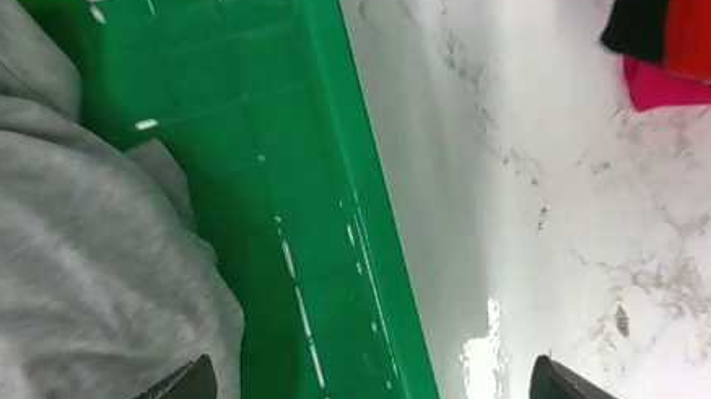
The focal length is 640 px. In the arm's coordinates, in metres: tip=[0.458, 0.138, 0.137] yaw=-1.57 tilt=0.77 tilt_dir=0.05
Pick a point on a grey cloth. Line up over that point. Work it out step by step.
Grey cloth: pixel (41, 280)
Spot straight below the gripper: (380, 338)
Offset right in the image ≈ -0.104 m
Offset up in the image ≈ 0.020 m
Image right, in the arm's axes = (cos(yaw), sin(yaw)) = (cos(-1.57), sin(-1.57)) = (0.001, -1.000)
Image up, in the arm's axes = (-sin(yaw), cos(yaw)) = (1.000, 0.001)
Move = offset right · image right + offset up · image up = -0.104 · (0.001, -1.000) + 0.020 · (1.000, 0.001) = (0.020, 0.104) m
Goal = tip + move = (0.458, 0.138) + (0.020, 0.104) = (0.478, 0.242) m
Distance to move = √(0.020² + 0.104²) = 0.106 m
Already lined up (within 0.02 m)? 0.106 ≥ 0.02, so no
